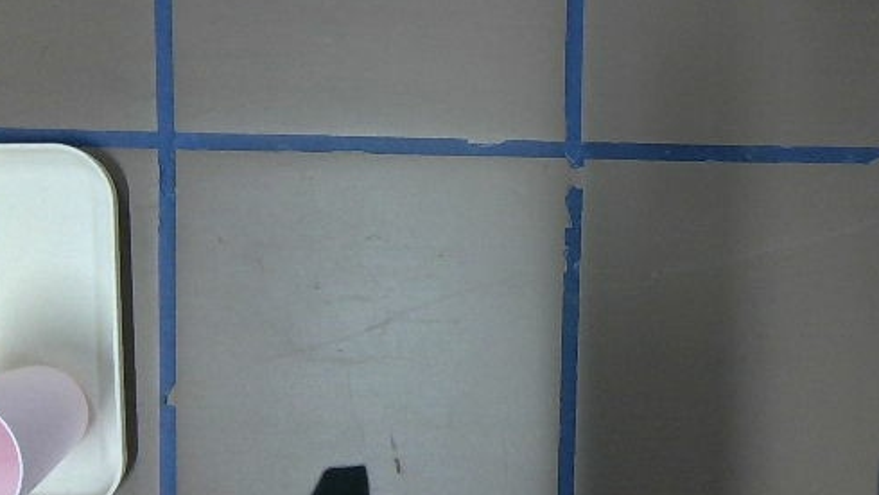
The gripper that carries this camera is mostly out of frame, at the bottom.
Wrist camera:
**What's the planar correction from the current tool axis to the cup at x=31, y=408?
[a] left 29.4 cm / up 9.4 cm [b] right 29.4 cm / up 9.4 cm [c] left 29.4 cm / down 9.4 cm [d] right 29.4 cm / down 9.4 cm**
[c]

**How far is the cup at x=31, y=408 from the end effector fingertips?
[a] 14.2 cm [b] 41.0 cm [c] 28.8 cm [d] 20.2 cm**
[b]

